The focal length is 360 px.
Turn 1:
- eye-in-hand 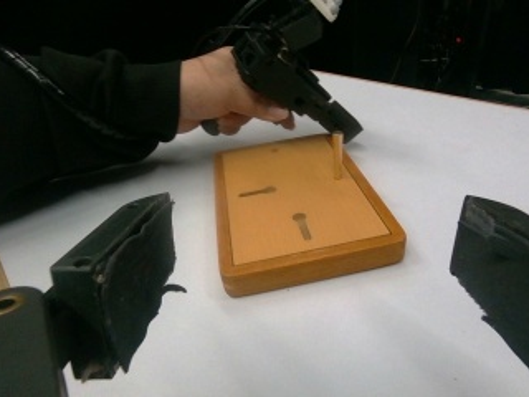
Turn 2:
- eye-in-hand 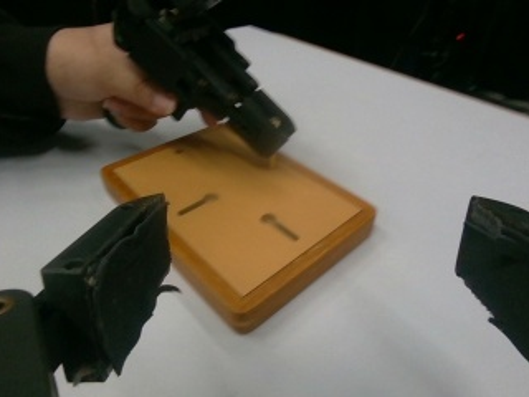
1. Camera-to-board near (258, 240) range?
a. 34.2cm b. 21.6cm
b
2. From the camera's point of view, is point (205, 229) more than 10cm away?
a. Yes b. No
a
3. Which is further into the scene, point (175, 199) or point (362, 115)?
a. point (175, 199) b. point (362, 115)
b
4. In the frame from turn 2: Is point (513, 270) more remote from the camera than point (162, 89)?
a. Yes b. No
b
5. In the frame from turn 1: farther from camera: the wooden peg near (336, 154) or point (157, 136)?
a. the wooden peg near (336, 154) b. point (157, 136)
b
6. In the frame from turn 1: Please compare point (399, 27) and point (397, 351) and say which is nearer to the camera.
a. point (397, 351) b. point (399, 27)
a
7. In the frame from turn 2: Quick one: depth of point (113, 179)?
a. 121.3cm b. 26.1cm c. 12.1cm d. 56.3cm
b
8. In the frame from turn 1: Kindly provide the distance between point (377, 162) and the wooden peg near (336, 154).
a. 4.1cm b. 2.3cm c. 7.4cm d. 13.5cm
c
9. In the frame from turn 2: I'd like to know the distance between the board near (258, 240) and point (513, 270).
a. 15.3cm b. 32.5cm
a
